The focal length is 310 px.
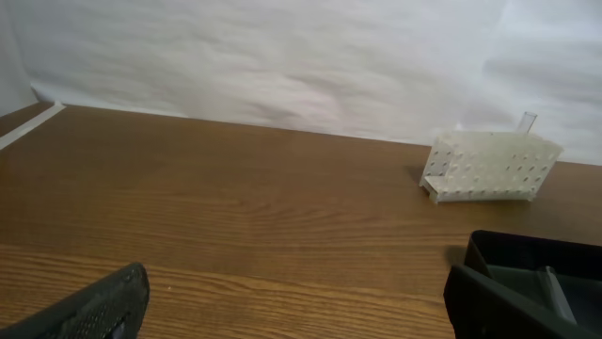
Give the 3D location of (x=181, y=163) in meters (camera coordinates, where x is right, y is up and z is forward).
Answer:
(-0.181, 0.011, 0.487)

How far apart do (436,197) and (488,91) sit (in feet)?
0.90

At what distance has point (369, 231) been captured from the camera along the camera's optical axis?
1.278 ft

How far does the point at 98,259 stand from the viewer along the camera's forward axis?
1.016 feet

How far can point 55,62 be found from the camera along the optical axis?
2.006ft

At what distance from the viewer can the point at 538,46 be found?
53.3cm

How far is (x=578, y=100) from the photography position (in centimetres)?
56.7

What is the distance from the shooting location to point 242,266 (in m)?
0.32

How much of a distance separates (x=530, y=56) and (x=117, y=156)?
2.404ft

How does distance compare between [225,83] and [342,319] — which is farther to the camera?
[225,83]

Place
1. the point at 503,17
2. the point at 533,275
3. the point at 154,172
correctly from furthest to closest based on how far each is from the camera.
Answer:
1. the point at 503,17
2. the point at 154,172
3. the point at 533,275

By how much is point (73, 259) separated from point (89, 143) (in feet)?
0.91

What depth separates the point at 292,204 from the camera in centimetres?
42.0

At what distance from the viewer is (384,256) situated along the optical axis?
0.35 meters

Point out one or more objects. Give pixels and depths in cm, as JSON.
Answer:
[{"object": "pale strip", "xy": [27, 126], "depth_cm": 54.3}, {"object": "white sheet", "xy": [281, 56], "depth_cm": 57.1}]

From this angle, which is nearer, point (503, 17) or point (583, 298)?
point (583, 298)

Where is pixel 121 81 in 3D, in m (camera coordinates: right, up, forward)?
(-0.353, 0.182, 0.619)

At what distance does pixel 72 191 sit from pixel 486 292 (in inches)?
18.51
